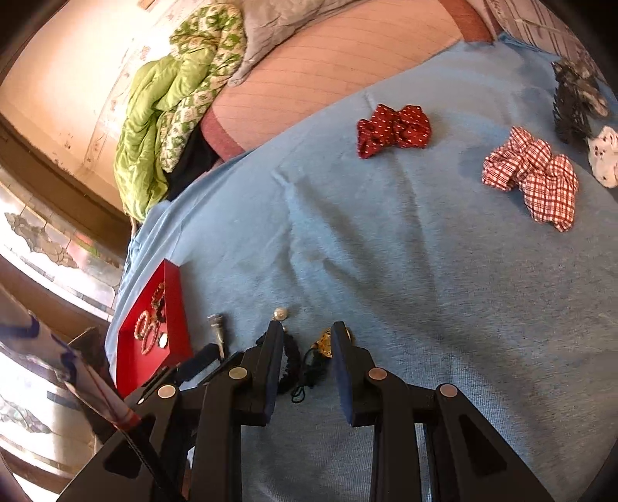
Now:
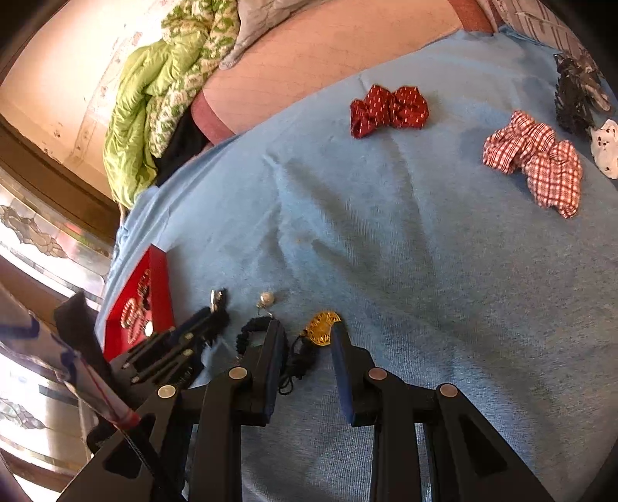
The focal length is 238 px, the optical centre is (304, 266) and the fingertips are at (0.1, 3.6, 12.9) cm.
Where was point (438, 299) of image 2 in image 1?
[439, 313]
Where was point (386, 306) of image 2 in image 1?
[391, 321]
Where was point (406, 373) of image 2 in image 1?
[407, 379]
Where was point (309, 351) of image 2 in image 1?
[320, 363]
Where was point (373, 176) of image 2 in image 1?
[379, 196]
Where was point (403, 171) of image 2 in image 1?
[407, 191]
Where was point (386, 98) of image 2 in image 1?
[390, 118]
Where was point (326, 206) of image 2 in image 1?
[335, 224]
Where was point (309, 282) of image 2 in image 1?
[320, 299]
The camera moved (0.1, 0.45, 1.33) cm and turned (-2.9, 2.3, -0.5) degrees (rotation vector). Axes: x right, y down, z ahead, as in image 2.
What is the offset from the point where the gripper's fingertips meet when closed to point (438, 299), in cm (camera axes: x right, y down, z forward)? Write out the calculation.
Same point in image 1: (439, 313)
Lens distortion: too large to triangulate
Estimated depth ≈ 12.4 cm
Right of the camera ≈ 7.9 cm
Down from the camera ≈ 2.0 cm
From the fingertips = (right, down, depth) - fingertips = (7.9, 2.0, 12.4) - (0.1, 3.6, 12.9) = (7.8, -1.6, -0.5) cm
Is that point where the fingertips would close? no
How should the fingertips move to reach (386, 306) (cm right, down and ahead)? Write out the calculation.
Same point in image 1: (391, 321)
Lens distortion: small
Corrected for the turn = (391, 321) rotated by (2.9, -2.3, 0.5) degrees = (379, 308)
Shift in x = 379 - 386 = -7 px, too small to triangulate
Estimated depth ≈ 14.0 cm
Right of the camera ≈ 5.0 cm
Down from the camera ≈ 2.5 cm
From the fingertips = (right, down, depth) - fingertips = (5.0, 2.5, 14.0) - (0.1, 3.6, 12.9) = (4.9, -1.1, 1.1) cm
Is that point where the fingertips would close? maybe
